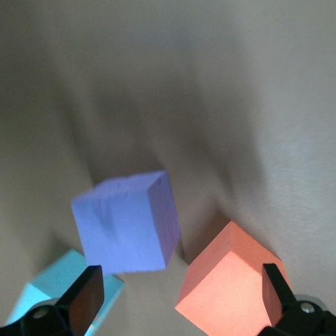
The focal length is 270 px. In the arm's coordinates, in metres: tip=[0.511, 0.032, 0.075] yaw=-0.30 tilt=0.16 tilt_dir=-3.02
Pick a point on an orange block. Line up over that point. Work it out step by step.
Orange block: pixel (228, 288)
Spot straight below the gripper: (201, 220)
Error right in the picture ≈ 0.027 m
Error up in the picture ≈ -0.026 m
Picture right, in the arm's axes = (cos(yaw), sin(yaw)) = (cos(-0.30), sin(-0.30)) = (0.955, -0.296)
Picture up, in the arm's axes = (-sin(yaw), cos(yaw)) = (0.296, 0.955)
Move = error right × picture right + error up × picture up = 0.027 × (0.955, -0.296) + (-0.026) × (0.296, 0.955) = (0.018, -0.033) m
New position = tip + move = (0.511, 0.032) + (0.018, -0.033) = (0.529, -0.001) m
Length of the move = √(0.018² + (-0.033)²) = 0.038 m
Already lined up (within 0.02 m)? 0.038 ≥ 0.02, so no
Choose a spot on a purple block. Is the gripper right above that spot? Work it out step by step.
Purple block: pixel (126, 223)
Spot straight below the gripper: (201, 220)
Error right in the picture ≈ -0.044 m
Error up in the picture ≈ 0.019 m
Picture right, in the arm's axes = (cos(yaw), sin(yaw)) = (cos(-0.30), sin(-0.30)) = (0.955, -0.296)
Picture up, in the arm's axes = (-sin(yaw), cos(yaw)) = (0.296, 0.955)
Move = error right × picture right + error up × picture up = -0.044 × (0.955, -0.296) + 0.019 × (0.296, 0.955) = (-0.036, 0.031) m
New position = tip + move = (0.511, 0.032) + (-0.036, 0.031) = (0.475, 0.063) m
Length of the move = √((-0.036)² + 0.031²) = 0.048 m
Lined up (within 0.02 m)? 0.048 ≥ 0.02, so no
